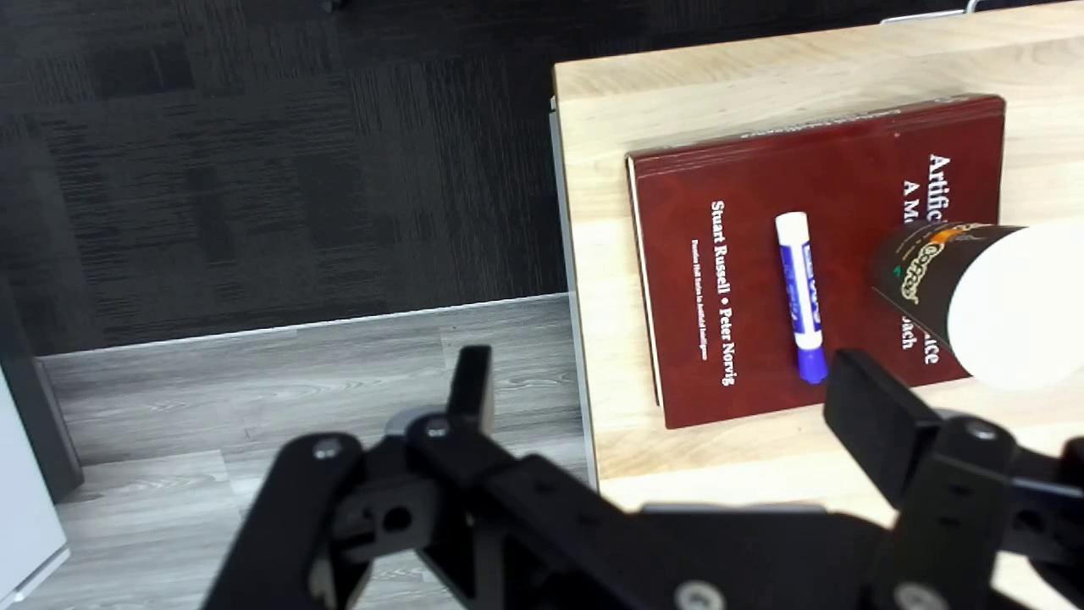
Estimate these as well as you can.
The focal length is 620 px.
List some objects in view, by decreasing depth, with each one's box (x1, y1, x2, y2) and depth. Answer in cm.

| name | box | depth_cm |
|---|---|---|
| dark red book | [628, 95, 1005, 428] | 44.2 |
| blue dry-erase marker | [776, 212, 827, 385] | 40.4 |
| white lidded cup | [871, 218, 1084, 389] | 32.8 |

